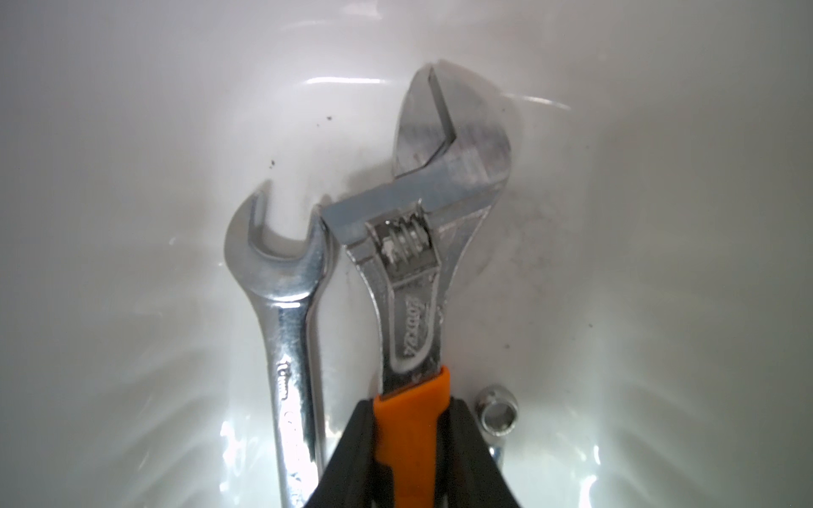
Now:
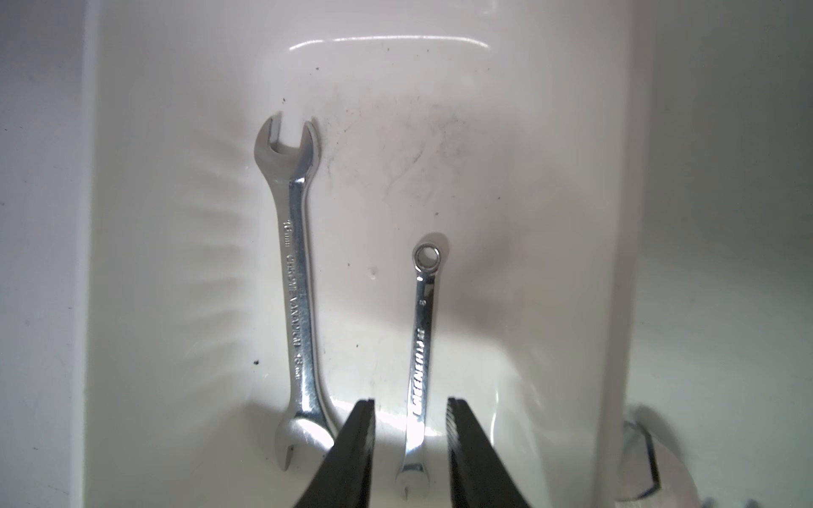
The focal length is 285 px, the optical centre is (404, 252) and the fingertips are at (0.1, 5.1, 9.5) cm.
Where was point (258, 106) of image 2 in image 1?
[230, 178]
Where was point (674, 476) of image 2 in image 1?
out of view
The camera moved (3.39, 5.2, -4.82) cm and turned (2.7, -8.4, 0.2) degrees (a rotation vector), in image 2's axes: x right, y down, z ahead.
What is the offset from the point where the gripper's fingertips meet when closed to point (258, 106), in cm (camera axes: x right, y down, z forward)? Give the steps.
Match in image 1: (230, 178)
Lens distortion: small, but non-square pixels can throw off triangulation
Estimated depth ≈ 14.8 cm
Right of the camera ≈ -7.6 cm
Down from the camera ≈ -7.1 cm
From the fingertips = (right, down, depth) - fingertips = (-7.6, -7.1, 14.8) - (0.1, 5.1, 9.5) = (-7.7, -12.2, 5.3) cm
Would closing now pinch that exact spot? no
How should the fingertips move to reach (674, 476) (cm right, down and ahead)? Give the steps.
Match in image 1: out of view, so can't triangulate
Estimated depth ≈ 12.6 cm
Right of the camera ≈ 12.0 cm
Down from the camera ≈ 9.3 cm
From the fingertips = (right, down, depth) - fingertips = (12.0, 9.3, 12.6) - (0.1, 5.1, 9.5) = (11.9, 4.2, 3.1) cm
Would closing now pinch that exact spot? no
